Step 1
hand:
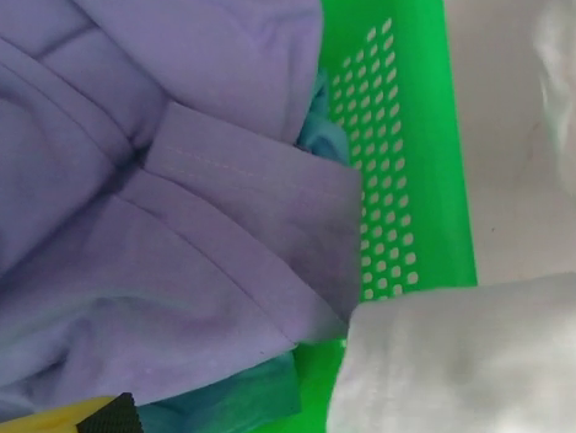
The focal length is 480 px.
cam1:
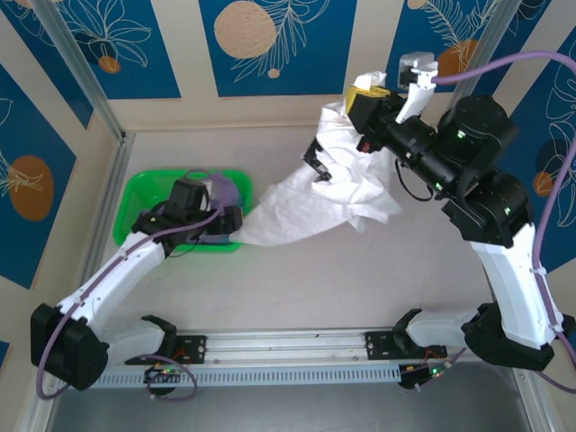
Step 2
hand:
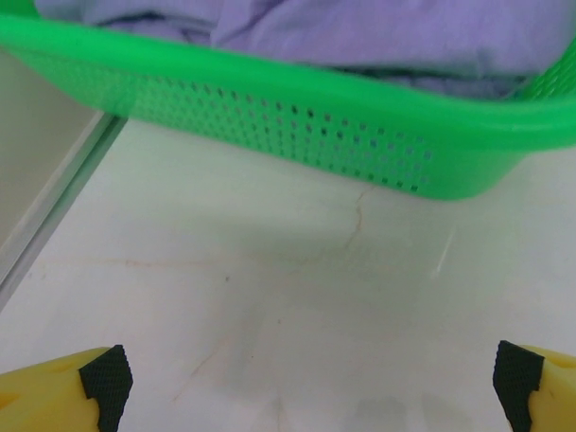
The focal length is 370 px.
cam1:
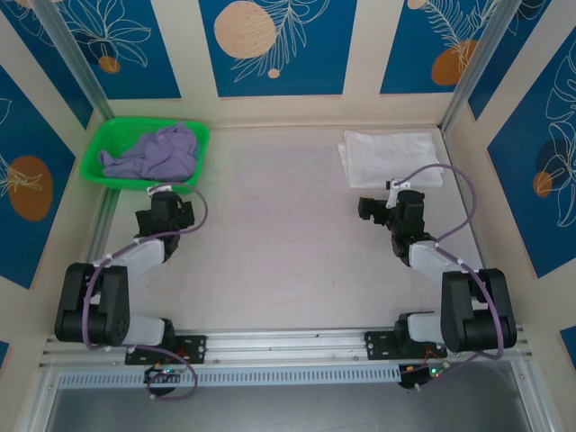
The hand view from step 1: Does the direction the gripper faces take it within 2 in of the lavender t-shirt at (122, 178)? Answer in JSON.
{"estimate": false}
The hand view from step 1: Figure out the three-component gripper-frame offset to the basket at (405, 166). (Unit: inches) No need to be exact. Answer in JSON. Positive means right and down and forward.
{"right_in": 1, "down_in": -1, "forward_in": 4}
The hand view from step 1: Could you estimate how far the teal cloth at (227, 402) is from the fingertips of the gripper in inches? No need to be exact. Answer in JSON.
{"estimate_in": 5}
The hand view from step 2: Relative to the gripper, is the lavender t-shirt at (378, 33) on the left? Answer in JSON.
{"estimate": false}
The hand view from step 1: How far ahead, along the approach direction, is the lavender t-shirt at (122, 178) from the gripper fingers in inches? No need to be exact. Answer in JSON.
{"estimate_in": 4}
